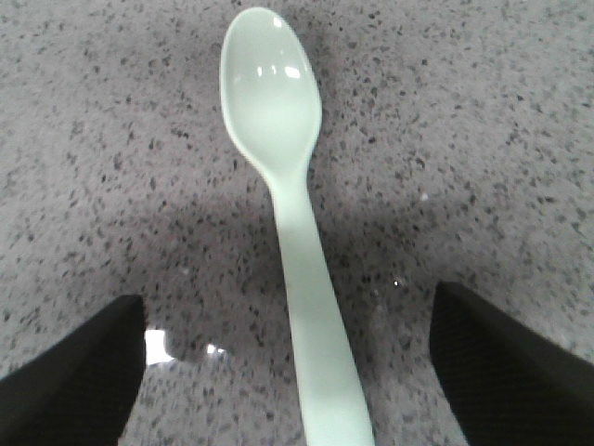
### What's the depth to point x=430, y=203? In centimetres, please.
16.2

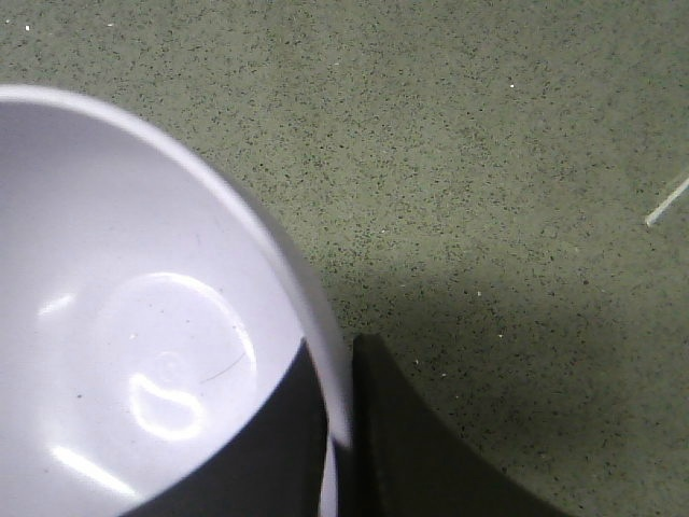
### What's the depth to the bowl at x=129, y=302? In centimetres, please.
15.7

